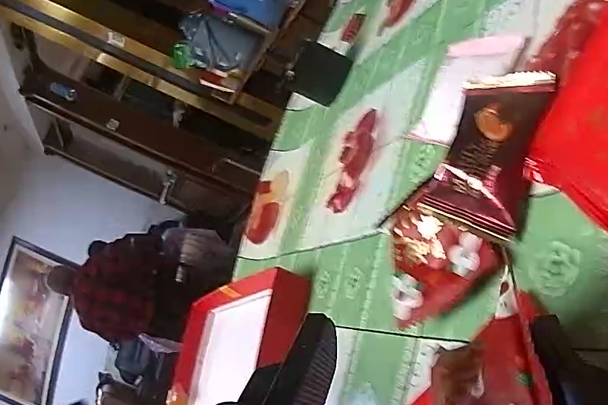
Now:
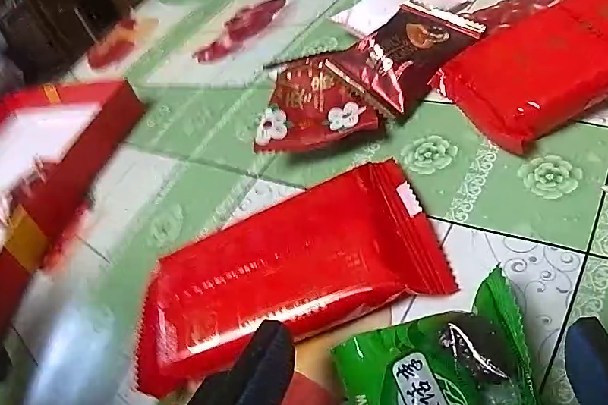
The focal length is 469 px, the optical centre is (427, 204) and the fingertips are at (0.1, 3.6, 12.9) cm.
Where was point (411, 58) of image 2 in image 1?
[496, 161]
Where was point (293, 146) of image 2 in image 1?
[433, 309]
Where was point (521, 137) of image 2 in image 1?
out of view
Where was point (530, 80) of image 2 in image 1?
out of view
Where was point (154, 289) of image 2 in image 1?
out of view
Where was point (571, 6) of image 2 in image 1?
out of view
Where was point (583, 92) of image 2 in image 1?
out of view
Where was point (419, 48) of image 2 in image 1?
[499, 141]
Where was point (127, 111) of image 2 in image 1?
[294, 290]
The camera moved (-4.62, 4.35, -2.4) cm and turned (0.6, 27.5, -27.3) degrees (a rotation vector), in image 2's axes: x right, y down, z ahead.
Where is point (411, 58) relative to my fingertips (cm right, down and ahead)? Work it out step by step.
Same point in image 1: (496, 161)
Lens distortion: small
Corrected for the turn = (496, 161) rotated by (-0.6, -27.5, 27.3) degrees = (285, 147)
Disparity in x = 285 - 411 = -126 px
Pixels from centre = 285 - 427 = -142 px
Depth = (focal length × move right - pixels from centre × move ahead) / disparity = (469 × (-4.62) - (-142) × (-2.4)) / (-126) = (-2166.78 - 340.8) / (-126) = -2507.58 / (-126) = 19.9 cm
Right of the camera ≈ -0.7 cm
Down from the camera ≈ -6.4 cm
From the fingertips = (right, down, depth) - fingertips = (-0.7, -6.4, 19.9) - (0.1, 3.6, 12.9) = (-0.8, -10.0, 7.0) cm
Between the fingers? no
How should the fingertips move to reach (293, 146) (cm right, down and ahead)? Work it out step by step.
Same point in image 1: (433, 309)
Lens distortion: small
Corrected for the turn = (433, 309) rotated by (-0.6, -27.5, 27.3) degrees = (138, 261)
Disparity in x = 138 - 293 = -155 px
Pixels from centre = 138 - 427 = -289 px
Depth = (focal length × move right - pixels from centre × move ahead) / disparity = (469 × (-4.62) - (-289) × (-2.4)) / (-155) = (-2166.78 - 693.6) / (-155) = -2860.38 / (-155) = 18.5 cm
Right of the camera ≈ -5.5 cm
Down from the camera ≈ -2.4 cm
From the fingertips = (right, down, depth) - fingertips = (-5.5, -2.4, 18.5) - (0.1, 3.6, 12.9) = (-5.6, -6.0, 5.6) cm
Between the fingers? no
